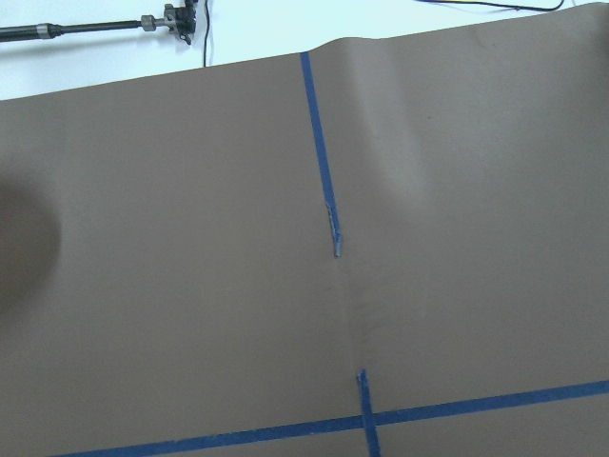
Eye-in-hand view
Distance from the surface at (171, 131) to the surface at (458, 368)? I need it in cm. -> 37.9
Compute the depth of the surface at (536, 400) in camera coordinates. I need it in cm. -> 36.9
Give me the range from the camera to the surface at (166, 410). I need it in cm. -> 39.0
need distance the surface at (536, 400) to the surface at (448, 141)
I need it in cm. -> 25.6
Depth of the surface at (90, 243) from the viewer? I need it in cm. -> 45.4
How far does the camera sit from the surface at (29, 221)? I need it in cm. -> 46.9
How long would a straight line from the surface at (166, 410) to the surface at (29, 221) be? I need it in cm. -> 25.3
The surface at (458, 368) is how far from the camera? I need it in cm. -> 38.2
